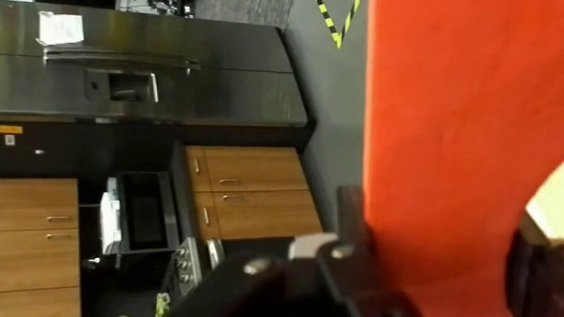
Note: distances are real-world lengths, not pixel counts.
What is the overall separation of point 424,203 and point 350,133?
250.5 centimetres

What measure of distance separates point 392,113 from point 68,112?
270.5cm

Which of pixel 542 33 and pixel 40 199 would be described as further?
pixel 40 199

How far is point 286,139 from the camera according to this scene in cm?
300.7

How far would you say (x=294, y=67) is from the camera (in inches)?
125.56

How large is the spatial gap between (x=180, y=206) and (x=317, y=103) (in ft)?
2.841

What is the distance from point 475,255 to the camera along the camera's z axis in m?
0.131

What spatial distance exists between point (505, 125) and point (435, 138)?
0.015 meters

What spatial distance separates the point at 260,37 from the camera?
10.811ft

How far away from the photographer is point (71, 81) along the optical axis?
2.740 metres

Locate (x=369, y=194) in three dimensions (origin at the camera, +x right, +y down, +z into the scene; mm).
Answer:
(20, 8, 129)

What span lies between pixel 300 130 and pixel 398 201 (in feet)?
9.373

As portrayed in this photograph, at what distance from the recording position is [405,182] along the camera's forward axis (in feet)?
0.413

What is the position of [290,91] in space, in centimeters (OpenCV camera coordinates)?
(5.1, -36.4, 307.9)

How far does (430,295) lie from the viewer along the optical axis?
13.6cm

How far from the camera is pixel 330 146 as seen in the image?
2802 millimetres

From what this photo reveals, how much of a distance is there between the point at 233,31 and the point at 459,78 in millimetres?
3240

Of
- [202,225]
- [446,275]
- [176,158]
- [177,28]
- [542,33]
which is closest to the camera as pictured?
[542,33]

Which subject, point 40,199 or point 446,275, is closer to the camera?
point 446,275

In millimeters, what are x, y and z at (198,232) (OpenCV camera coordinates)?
(-373, 337, 2579)

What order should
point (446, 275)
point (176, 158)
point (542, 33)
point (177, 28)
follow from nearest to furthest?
point (542, 33) → point (446, 275) → point (176, 158) → point (177, 28)

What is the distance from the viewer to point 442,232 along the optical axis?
129 mm
